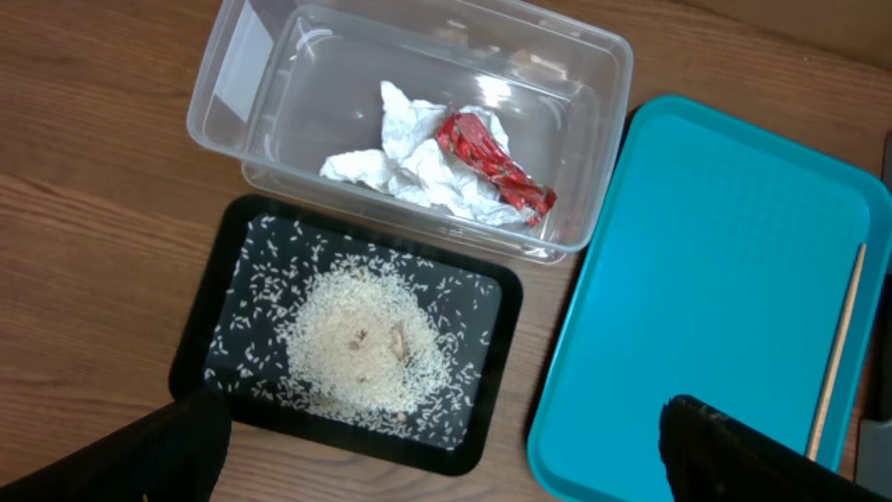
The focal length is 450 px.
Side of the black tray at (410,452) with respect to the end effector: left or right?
left

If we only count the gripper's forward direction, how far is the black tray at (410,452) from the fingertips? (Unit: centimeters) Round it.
22

